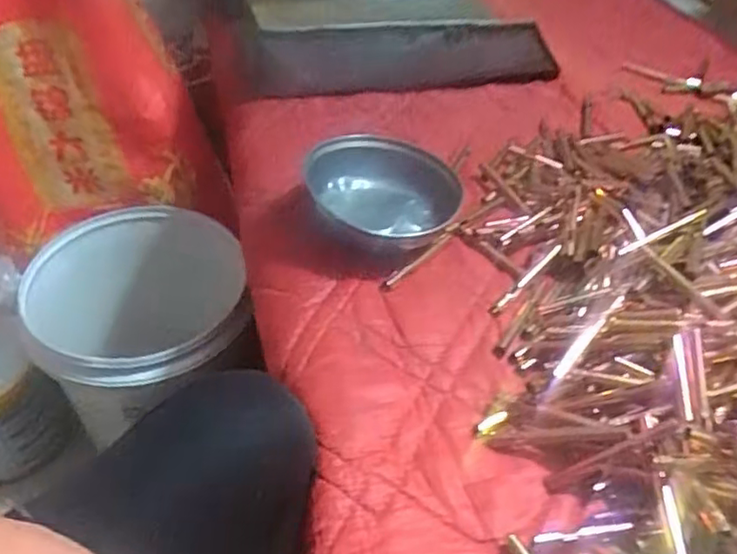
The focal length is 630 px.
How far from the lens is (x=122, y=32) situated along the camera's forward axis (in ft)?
3.10

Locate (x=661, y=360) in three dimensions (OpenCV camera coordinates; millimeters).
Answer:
(202, 57, 434)

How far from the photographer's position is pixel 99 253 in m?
0.90

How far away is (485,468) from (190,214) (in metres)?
0.60

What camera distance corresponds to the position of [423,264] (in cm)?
53.8

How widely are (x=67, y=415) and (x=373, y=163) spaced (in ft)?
1.69

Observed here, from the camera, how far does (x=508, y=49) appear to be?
68.2 centimetres

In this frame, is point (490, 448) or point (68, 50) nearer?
point (490, 448)

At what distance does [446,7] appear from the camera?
88.7 cm

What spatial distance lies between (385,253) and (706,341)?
0.25m

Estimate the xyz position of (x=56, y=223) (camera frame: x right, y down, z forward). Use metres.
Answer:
(-0.411, -0.070, 0.830)

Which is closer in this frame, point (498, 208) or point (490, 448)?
point (490, 448)

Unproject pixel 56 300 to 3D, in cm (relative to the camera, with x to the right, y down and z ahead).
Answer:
(-45.2, 3.3, 91.4)

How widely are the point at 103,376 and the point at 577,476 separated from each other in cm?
50.9

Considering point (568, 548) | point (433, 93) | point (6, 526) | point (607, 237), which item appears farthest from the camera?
point (433, 93)

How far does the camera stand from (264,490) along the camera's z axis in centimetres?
40.3

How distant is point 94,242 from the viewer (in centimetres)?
88.1

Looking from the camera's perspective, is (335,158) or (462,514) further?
(335,158)

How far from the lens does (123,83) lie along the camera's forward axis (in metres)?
0.94

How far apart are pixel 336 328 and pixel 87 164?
0.54m

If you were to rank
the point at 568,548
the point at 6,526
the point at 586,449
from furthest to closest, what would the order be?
the point at 586,449, the point at 568,548, the point at 6,526

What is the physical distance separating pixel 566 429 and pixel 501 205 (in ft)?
0.81

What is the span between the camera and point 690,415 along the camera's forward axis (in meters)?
0.40
